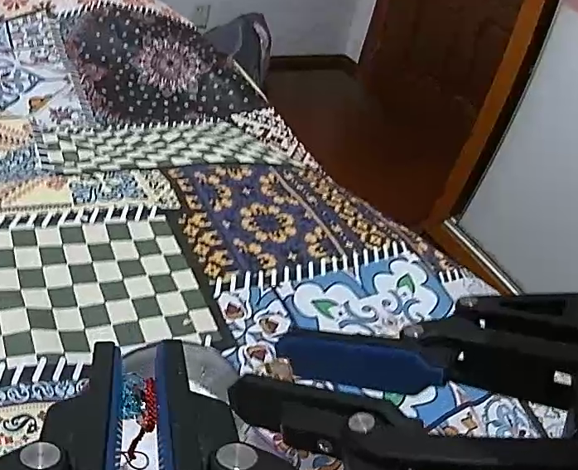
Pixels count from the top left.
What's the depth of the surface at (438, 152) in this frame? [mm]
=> 1918 millimeters
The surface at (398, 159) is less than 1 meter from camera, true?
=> No
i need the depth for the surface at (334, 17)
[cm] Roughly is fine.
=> 212 centimeters
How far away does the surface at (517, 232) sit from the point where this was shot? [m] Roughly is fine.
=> 1.21 meters
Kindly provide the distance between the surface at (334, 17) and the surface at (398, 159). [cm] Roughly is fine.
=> 72 centimeters
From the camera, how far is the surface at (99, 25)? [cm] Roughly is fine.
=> 64 centimeters
